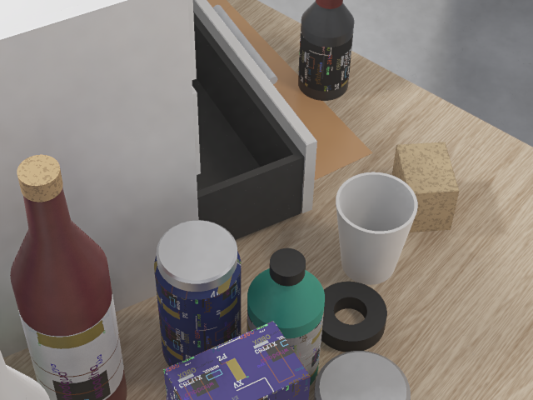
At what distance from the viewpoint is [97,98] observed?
33.45 inches

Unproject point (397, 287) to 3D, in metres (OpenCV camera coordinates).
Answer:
(0.130, 0.087, 1.079)

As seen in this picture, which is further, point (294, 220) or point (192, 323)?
point (294, 220)

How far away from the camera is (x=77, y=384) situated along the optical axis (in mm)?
910

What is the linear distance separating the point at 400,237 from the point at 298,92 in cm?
30.2

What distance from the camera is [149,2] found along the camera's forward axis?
2.652 ft

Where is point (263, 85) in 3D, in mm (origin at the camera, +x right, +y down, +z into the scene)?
(-3, -116, 1101)

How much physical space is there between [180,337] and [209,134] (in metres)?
0.31

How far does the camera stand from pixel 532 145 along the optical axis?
2534 millimetres

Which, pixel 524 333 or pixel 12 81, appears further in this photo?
pixel 524 333

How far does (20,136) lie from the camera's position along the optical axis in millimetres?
837

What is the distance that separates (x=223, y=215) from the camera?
41.89 inches

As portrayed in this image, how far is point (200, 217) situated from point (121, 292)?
104mm

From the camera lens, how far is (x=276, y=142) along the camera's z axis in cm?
109.4

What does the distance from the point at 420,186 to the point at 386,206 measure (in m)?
0.04

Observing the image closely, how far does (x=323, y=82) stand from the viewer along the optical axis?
48.55 inches

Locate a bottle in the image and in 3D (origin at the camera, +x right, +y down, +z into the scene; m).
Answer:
(64, 295), at (-0.153, 0.072, 0.825)

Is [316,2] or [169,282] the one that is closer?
[169,282]
